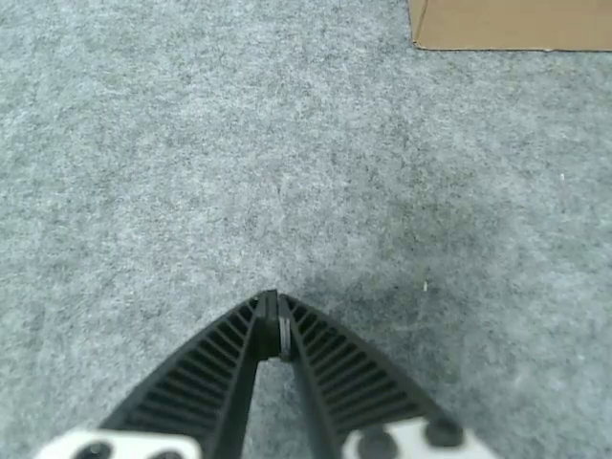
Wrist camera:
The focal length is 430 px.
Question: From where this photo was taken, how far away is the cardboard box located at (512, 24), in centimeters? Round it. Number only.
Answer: 21

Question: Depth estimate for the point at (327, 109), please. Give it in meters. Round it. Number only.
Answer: 0.20

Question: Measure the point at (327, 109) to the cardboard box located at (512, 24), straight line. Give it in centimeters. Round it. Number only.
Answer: 10

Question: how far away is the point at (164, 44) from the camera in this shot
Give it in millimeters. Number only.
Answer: 220

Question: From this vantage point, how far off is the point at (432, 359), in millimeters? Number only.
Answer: 157

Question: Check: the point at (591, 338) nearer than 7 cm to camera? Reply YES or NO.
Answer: NO

